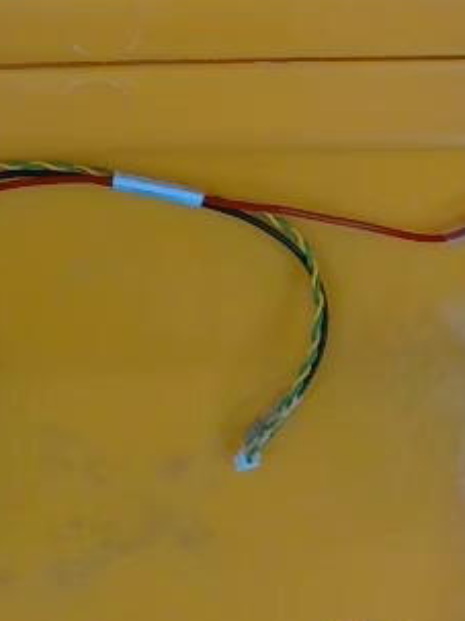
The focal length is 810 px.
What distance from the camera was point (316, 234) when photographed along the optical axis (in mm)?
215

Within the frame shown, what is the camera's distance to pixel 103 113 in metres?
0.132

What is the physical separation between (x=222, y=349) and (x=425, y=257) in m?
0.060

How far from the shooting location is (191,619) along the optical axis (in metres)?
0.276

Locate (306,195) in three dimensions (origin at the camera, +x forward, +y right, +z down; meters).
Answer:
(0.210, 0.019, -0.030)

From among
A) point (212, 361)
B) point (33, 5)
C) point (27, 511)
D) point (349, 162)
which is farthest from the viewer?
point (27, 511)

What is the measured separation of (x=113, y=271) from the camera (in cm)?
21.6

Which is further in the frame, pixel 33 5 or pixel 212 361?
pixel 212 361

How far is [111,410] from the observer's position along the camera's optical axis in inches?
9.29

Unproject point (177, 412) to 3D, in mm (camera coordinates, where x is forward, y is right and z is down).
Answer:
(238, -16, 30)

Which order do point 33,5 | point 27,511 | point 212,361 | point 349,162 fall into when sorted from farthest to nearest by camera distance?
point 27,511
point 212,361
point 349,162
point 33,5

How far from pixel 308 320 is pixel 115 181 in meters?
0.066

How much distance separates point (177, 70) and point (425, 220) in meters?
0.105

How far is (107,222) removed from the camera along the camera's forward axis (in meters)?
0.209

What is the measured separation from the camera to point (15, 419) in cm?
23.5

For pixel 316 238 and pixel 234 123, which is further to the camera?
pixel 316 238

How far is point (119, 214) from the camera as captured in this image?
20.8 centimetres

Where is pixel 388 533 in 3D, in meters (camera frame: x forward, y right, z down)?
(0.264, 0.048, 0.069)

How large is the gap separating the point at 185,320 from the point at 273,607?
111 mm

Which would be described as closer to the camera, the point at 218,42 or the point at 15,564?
the point at 218,42

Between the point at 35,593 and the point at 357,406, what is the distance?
4.85 inches

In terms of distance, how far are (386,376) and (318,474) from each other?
38 mm

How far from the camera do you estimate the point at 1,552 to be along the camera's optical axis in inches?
10.17
